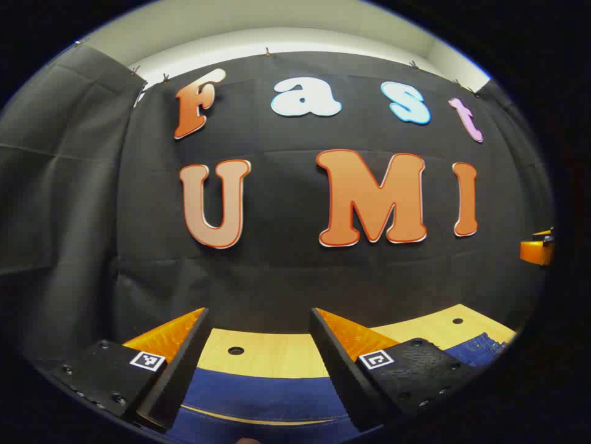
Please report the distance between the lens and the spot at pixel (303, 310).
Answer:
61.6 cm
At what distance from the camera does the wooden table at (265, 354) appear?
Answer:
52.2 cm
What's the depth to the spot at pixel (291, 185)?
Answer:
56.6 cm
At what distance from the camera does the spot at pixel (364, 324) appear?
Answer:
56.8 cm
nearer the camera? the spot at pixel (249, 308) or the spot at pixel (372, 184)
Answer:
the spot at pixel (372, 184)
Checking: how far is the spot at pixel (295, 193) from my camera right now?
Answer:
56.8 cm
